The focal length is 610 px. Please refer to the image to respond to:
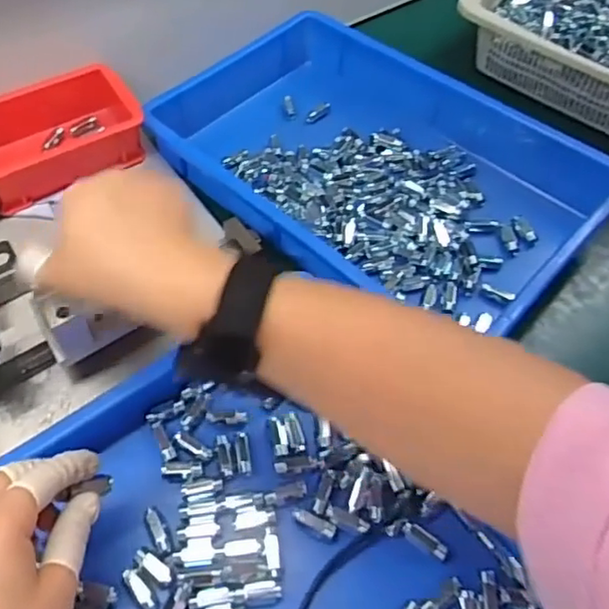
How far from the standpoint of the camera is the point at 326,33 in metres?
0.628

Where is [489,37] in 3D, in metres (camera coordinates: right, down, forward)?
(0.191, -0.280, 0.622)

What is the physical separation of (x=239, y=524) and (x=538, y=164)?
413 millimetres

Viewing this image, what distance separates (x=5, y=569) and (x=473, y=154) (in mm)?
505

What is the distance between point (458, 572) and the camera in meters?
0.405

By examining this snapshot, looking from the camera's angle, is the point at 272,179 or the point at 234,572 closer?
the point at 234,572

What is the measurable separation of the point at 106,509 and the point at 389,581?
7.06 inches

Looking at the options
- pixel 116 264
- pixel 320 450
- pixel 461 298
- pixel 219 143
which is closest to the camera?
pixel 116 264

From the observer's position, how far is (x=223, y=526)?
1.351 ft

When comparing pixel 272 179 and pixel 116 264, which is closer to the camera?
pixel 116 264

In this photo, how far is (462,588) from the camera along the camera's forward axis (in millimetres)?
400

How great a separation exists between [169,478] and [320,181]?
28.5cm

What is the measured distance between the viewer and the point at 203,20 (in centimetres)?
61.1

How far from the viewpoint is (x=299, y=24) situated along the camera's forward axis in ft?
2.067

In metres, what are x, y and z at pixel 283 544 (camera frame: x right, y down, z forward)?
(-0.016, 0.144, 0.412)

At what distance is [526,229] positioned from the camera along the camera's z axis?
0.543m

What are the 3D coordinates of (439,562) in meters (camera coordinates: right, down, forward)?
(0.077, 0.149, 0.408)

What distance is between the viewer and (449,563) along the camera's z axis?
408 mm

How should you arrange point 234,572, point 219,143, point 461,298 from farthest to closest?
1. point 219,143
2. point 461,298
3. point 234,572

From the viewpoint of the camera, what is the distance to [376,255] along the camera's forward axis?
525 millimetres

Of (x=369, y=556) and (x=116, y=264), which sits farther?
(x=369, y=556)

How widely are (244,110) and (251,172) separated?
0.094m

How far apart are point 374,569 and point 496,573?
0.228 feet
